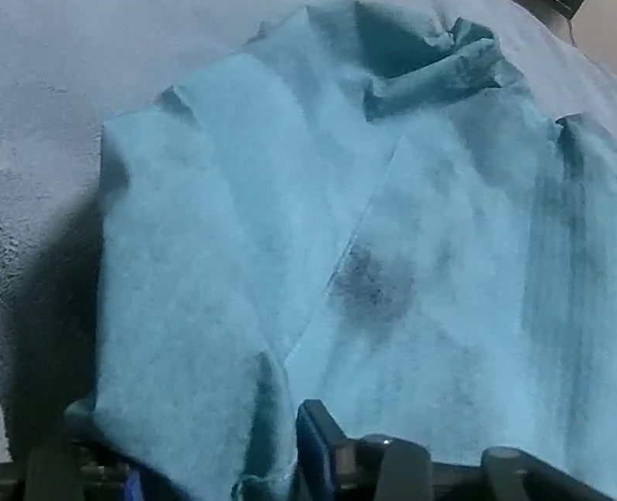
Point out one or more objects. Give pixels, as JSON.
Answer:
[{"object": "teal garment", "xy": [444, 239]}]

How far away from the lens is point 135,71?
0.280m

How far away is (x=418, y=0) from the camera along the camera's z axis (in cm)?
65.3

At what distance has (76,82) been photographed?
250 mm

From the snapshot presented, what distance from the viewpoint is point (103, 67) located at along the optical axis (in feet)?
0.879

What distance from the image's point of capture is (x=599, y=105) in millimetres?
752

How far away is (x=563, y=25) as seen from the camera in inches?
66.67

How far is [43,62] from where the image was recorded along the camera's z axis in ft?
0.801

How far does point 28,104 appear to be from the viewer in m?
0.222
